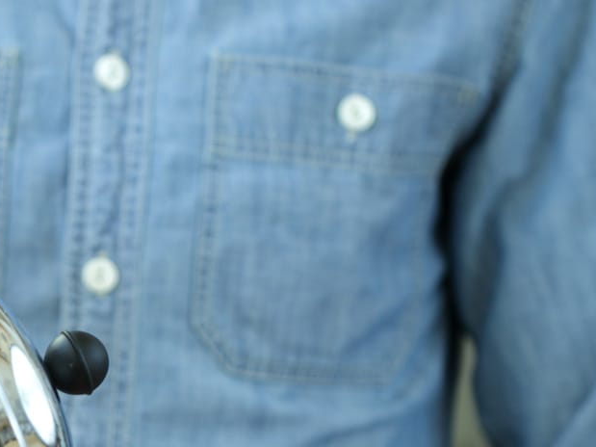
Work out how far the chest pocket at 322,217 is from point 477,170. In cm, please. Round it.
9 cm
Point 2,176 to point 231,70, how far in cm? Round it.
12 cm
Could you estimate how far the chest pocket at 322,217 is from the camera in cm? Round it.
117 cm
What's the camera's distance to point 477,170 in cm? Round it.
120 cm
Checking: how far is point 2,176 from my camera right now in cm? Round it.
114 cm
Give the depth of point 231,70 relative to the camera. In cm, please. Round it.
115 cm
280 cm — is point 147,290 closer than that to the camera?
yes
